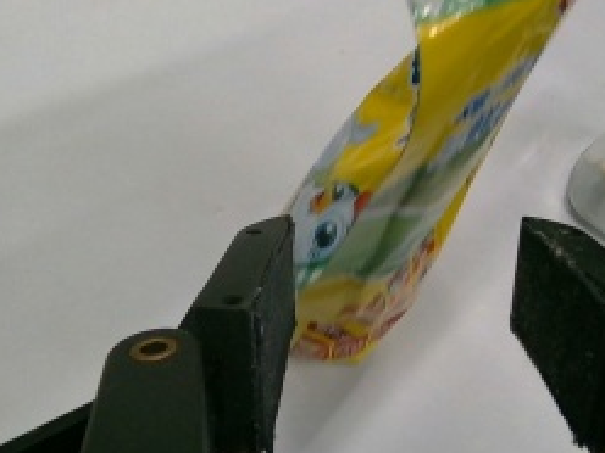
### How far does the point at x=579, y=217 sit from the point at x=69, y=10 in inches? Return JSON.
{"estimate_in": 12.3}

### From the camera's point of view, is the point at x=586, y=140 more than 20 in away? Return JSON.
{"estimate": false}

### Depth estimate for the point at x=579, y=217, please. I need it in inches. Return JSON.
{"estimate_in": 12.5}

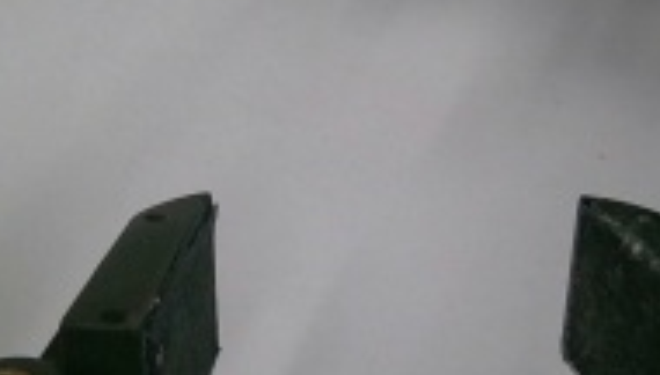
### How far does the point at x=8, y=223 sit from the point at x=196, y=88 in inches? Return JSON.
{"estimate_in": 2.5}

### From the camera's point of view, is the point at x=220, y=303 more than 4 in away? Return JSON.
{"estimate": true}

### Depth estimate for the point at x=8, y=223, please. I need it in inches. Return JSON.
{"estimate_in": 7.2}

